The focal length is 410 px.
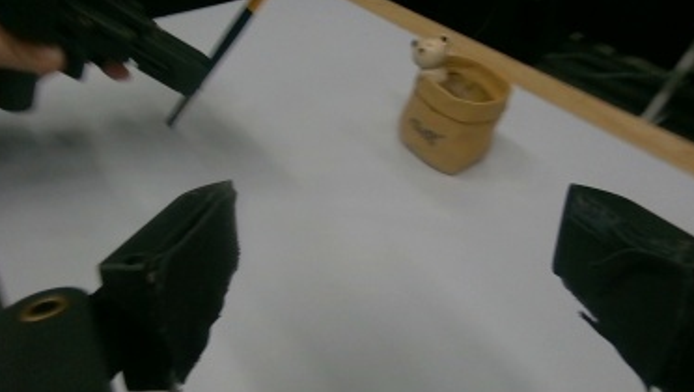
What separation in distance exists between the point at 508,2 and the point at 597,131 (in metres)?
1.330

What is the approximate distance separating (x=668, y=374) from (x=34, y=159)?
1.394 feet

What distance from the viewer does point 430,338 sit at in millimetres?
254

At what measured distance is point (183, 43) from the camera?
0.881 ft

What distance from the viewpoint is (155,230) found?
0.074m

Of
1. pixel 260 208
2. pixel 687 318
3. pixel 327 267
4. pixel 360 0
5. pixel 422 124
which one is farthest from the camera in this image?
pixel 360 0

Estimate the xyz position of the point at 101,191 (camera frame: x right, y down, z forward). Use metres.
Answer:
(-0.195, -0.004, 0.324)

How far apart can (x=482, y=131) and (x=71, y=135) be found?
1.187ft

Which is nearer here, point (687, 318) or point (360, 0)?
point (687, 318)

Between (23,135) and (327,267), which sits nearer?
(327,267)

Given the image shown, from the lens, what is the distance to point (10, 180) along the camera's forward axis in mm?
326

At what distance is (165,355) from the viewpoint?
69mm

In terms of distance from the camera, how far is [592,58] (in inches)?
73.38

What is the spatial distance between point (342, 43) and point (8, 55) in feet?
1.174

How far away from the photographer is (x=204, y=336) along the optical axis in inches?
3.11

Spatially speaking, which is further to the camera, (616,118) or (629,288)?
(616,118)

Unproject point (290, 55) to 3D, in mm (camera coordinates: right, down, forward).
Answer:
(-69, -172, 490)

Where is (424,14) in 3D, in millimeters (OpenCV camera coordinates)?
(294, -690, 1510)

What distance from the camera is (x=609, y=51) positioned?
192.3 centimetres

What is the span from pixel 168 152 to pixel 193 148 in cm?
2.0

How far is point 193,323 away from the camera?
75 mm

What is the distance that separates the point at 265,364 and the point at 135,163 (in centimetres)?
21.4

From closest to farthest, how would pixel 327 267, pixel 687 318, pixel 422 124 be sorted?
1. pixel 687 318
2. pixel 327 267
3. pixel 422 124
